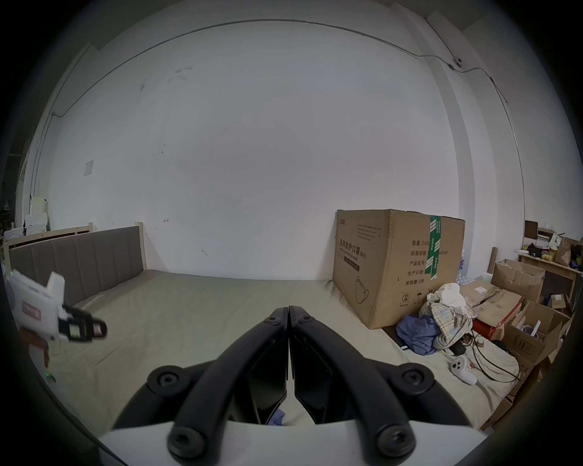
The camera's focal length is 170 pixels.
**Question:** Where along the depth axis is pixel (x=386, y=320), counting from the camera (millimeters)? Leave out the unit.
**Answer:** 608

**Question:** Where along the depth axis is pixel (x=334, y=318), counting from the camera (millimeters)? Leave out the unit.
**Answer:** 708

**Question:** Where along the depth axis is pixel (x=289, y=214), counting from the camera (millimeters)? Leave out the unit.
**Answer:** 1149

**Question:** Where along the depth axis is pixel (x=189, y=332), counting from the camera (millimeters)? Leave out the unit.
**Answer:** 518

